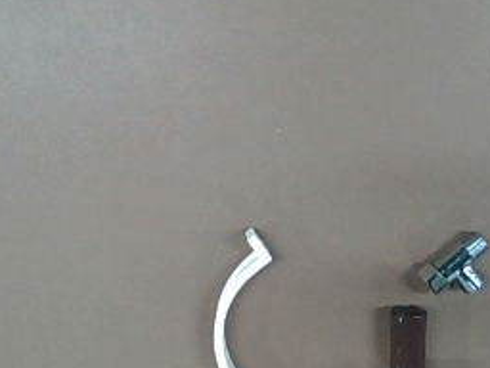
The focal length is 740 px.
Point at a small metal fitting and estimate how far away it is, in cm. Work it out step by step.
Location: (450, 269)
Edge pixels: (435, 292), (487, 247)
Apparent span = sqrt((487 - 435)^2 + (292 - 247)^2) = 69 px
Actual span: about 5.5 cm
Distance from the camera = focal length * actual span / apparent span = 740 * 5.5 / 69 = 59.0 cm
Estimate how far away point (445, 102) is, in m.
0.60
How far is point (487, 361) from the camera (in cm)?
62.4
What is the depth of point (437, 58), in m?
0.59
